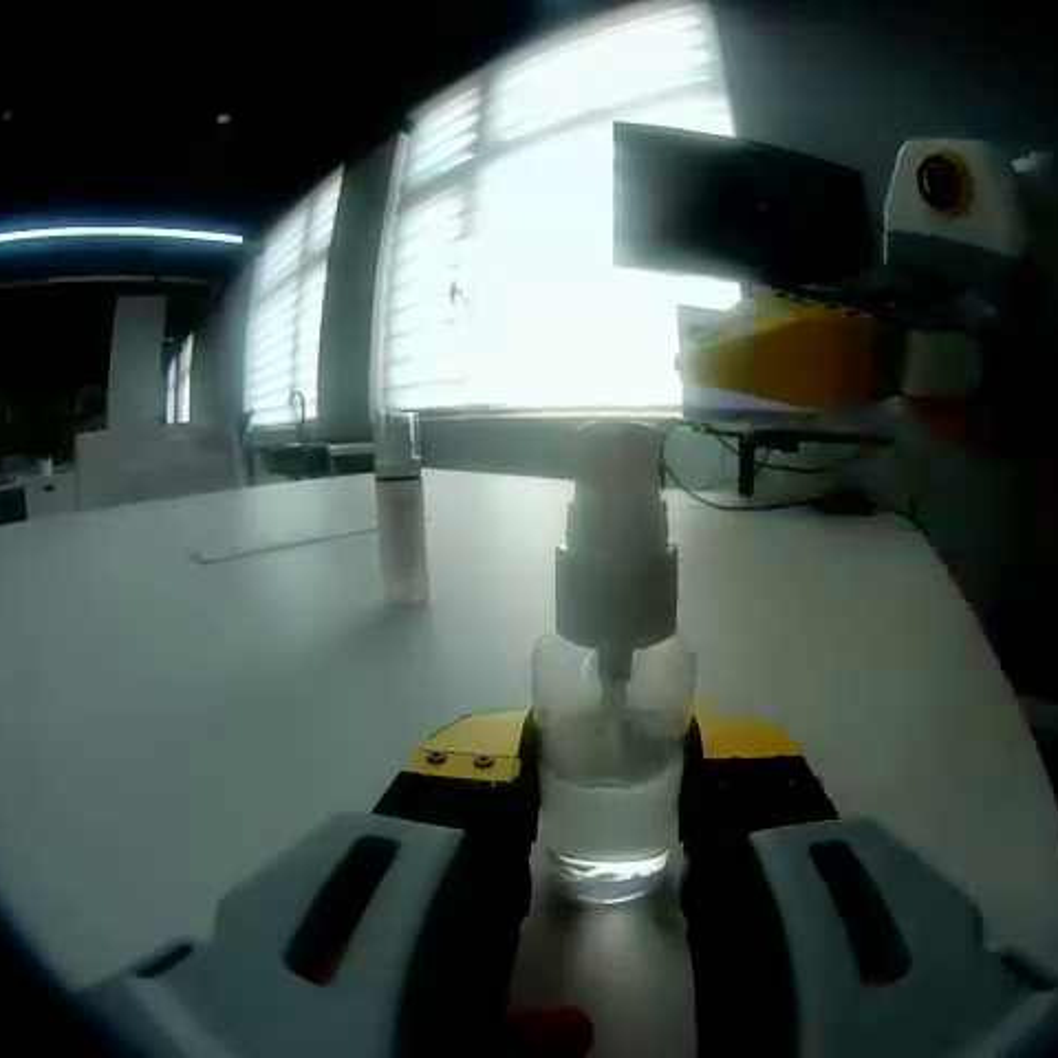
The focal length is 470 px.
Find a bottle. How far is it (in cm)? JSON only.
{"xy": [613, 677], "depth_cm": 8.2}
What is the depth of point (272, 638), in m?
0.212
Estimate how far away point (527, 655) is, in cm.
22.4
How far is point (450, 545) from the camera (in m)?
0.431
